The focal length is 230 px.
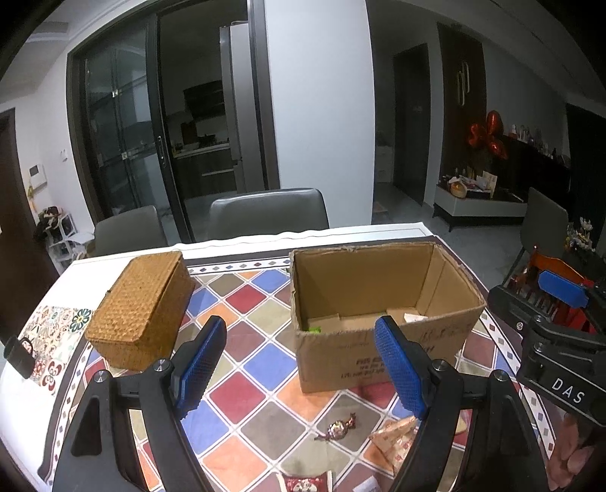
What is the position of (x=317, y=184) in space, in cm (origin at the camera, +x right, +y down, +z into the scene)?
(10.3, -43.7, 134.0)

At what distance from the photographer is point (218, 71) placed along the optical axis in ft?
7.533

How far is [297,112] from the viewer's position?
1.092 m

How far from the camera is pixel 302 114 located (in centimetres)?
110.2

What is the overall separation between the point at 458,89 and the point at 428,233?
2.129 m

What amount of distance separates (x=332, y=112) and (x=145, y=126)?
1.202 metres

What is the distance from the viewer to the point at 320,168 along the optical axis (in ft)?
4.214

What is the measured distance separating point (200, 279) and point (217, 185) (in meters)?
2.967

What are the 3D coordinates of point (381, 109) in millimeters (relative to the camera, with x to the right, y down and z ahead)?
(1192, -2185, 2779)

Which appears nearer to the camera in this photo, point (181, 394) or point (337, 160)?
point (181, 394)

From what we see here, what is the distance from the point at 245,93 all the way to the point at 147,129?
27.45 inches

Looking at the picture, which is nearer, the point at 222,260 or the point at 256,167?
the point at 222,260

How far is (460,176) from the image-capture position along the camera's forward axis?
185.0 centimetres

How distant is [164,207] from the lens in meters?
1.462

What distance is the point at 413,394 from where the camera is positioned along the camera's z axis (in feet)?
0.215

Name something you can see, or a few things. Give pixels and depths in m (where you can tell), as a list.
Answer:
- open cardboard box (347, 351): 0.221 m
- orange packet (394, 435): 0.199 m
- brown wrapped candy (338, 427): 0.229 m
- green snack (314, 330)
- closed wicker box (142, 307): 0.321 m

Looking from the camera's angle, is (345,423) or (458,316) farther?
(345,423)

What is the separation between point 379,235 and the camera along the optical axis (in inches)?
25.14
